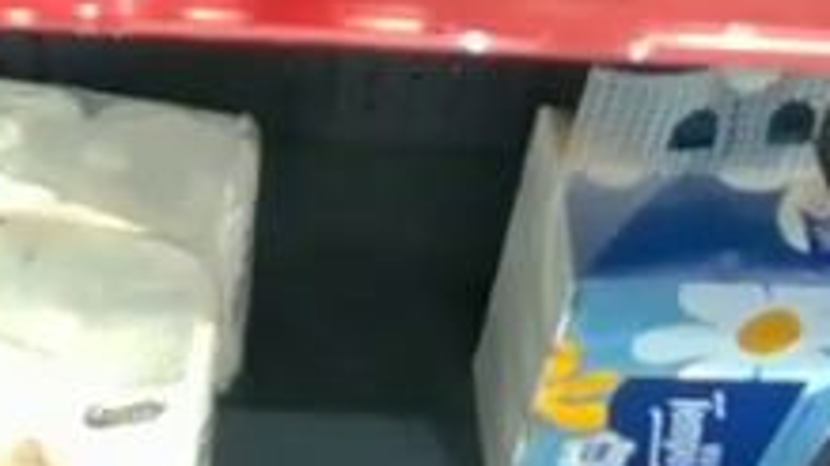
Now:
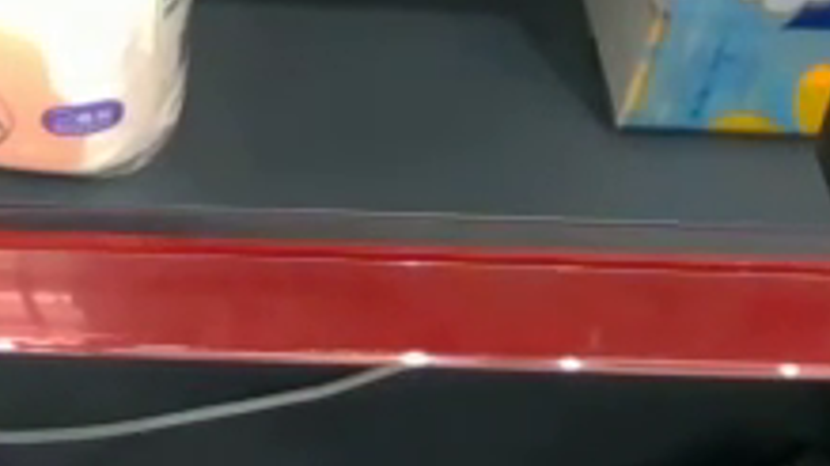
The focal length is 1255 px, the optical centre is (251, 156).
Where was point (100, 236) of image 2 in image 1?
out of view
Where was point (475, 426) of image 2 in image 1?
out of view
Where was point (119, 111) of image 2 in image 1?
out of view
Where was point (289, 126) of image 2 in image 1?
out of view
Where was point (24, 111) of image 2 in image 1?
out of view
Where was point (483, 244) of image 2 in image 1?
out of view
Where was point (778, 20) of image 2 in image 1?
out of view
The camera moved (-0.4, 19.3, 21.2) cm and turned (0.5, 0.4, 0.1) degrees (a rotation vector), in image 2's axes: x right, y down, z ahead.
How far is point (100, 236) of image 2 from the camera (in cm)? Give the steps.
In image 1: out of view, so can't triangulate
Depth by eye ≈ 37.9 cm
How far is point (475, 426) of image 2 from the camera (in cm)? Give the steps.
In image 1: out of view, so can't triangulate
Depth by eye ≈ 78.7 cm
